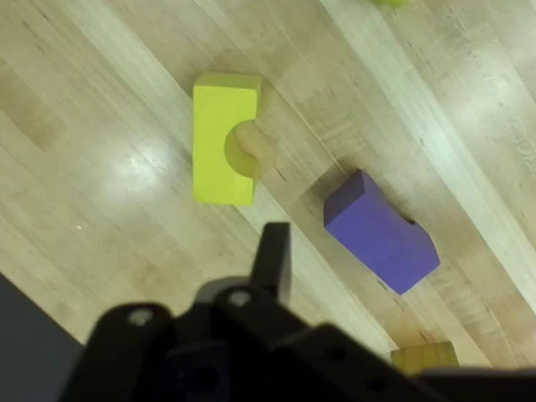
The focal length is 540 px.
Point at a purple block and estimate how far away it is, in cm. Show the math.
Position in the image: (383, 237)
Edge pixels: (334, 190), (424, 278)
Size in the image = √((424 - 334)² + (278 - 190)²) = 126 px
True size ≈ 8.5 cm
Distance = focal length · true size / size in the image = 540 · 8.5 / 126 = 36.4 cm
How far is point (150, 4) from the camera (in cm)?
32.8
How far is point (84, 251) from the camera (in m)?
0.393
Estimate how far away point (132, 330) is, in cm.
10.0
